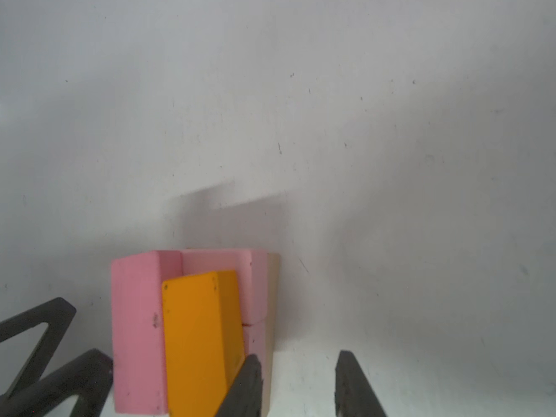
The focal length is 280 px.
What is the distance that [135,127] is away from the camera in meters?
0.187

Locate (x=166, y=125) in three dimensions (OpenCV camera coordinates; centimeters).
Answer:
(-7.0, -4.9, 17.7)

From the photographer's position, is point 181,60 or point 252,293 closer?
point 252,293

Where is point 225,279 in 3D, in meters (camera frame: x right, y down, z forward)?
(-0.020, 0.026, 0.108)

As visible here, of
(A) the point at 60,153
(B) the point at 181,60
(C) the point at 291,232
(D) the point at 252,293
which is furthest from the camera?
(A) the point at 60,153

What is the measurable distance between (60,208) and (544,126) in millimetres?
282

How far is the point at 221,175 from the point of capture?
0.516 ft

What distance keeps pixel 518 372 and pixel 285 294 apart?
0.306ft

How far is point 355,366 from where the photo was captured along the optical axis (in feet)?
0.269

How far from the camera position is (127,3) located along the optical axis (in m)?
0.207

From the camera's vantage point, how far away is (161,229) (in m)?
0.168

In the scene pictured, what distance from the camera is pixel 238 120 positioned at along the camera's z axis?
0.158 metres

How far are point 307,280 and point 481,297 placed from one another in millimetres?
69

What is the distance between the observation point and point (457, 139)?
118 millimetres

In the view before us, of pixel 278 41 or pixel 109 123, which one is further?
pixel 109 123

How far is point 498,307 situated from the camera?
10.7 cm

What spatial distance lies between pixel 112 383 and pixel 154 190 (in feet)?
0.317

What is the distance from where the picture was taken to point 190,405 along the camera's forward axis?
0.103m

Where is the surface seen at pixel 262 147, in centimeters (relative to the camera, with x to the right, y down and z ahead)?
(-0.8, -3.1, 15.0)

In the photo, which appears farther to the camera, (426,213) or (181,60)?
(181,60)

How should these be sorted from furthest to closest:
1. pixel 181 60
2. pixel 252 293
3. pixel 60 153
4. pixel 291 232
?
1. pixel 60 153
2. pixel 181 60
3. pixel 291 232
4. pixel 252 293

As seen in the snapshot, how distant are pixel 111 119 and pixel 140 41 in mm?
55

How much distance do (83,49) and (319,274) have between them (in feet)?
0.797
